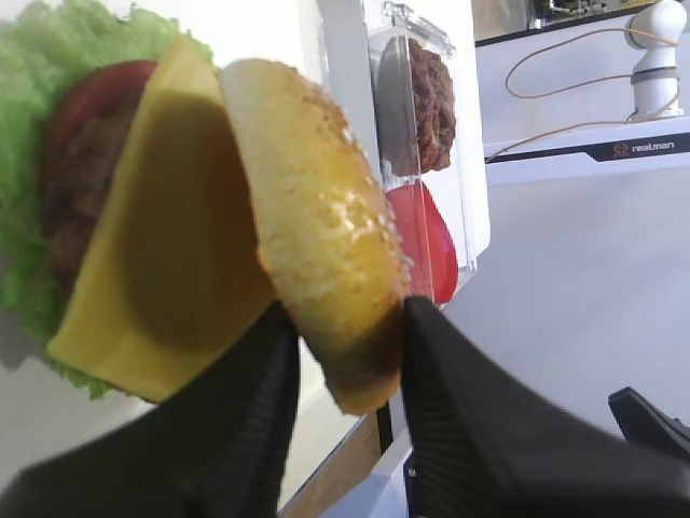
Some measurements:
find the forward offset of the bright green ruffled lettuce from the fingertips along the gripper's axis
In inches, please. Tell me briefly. Looks like 1.5 inches.
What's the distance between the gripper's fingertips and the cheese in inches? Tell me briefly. The gap is 1.8 inches.
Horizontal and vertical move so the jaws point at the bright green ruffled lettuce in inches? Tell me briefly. Slide 2.9 inches to the left and 2.6 inches up.
